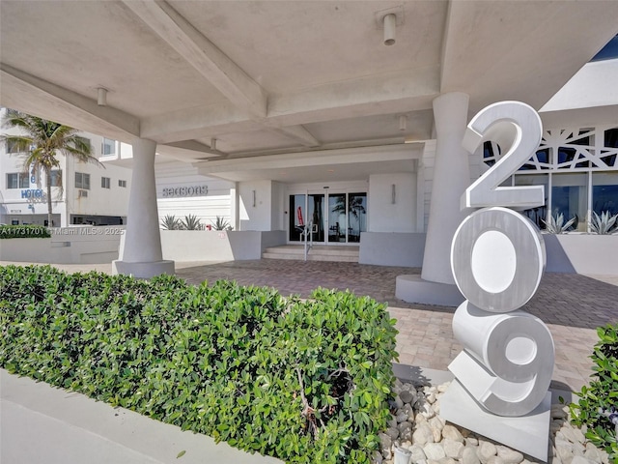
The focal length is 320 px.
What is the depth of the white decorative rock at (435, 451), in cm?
202.5
